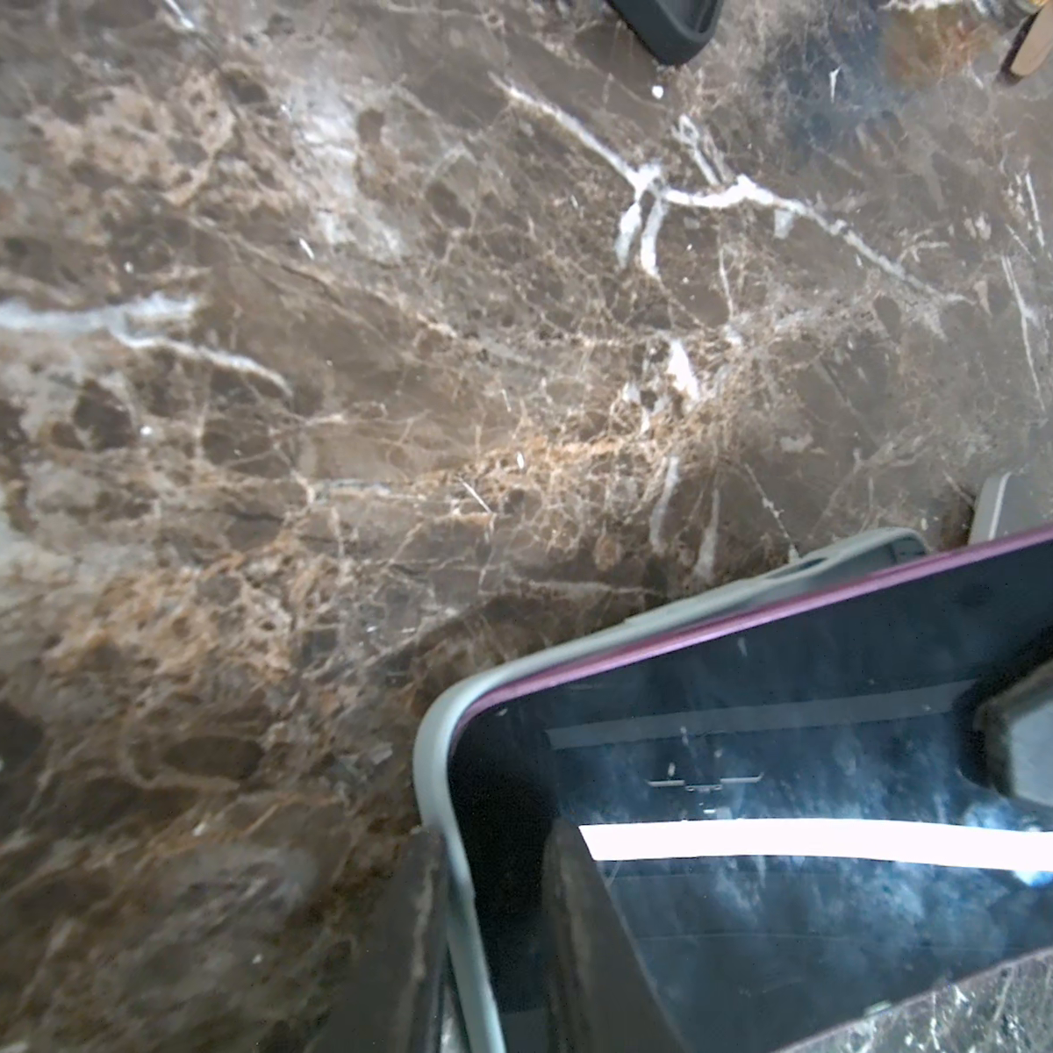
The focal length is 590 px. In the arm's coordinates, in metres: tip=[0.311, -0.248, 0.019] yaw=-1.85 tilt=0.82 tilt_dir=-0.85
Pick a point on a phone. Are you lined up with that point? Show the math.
Phone: pixel (748, 736)
Going straight down, the gripper lands at: (483, 866)
Gap right in the picture ≈ 0.045 m
Gap up in the picture ≈ 0.018 m
Picture right, in the arm's axes = (cos(yaw), sin(yaw)) = (cos(-1.85), sin(-1.85)) = (-0.276, -0.961)
Picture up, in the arm's axes = (-sin(yaw), cos(yaw)) = (0.961, -0.276)
Move = gap right × picture right + gap up × picture up = 0.045 × (-0.276, -0.961) + 0.018 × (0.961, -0.276) = (0.005, -0.048) m
Goal = tip + move = (0.311, -0.248) + (0.005, -0.048) = (0.316, -0.296) m
Length of the move = √(0.005² + (-0.048)²) = 0.048 m
Lined up (within 0.02 m)? 0.048 ≥ 0.02, so no
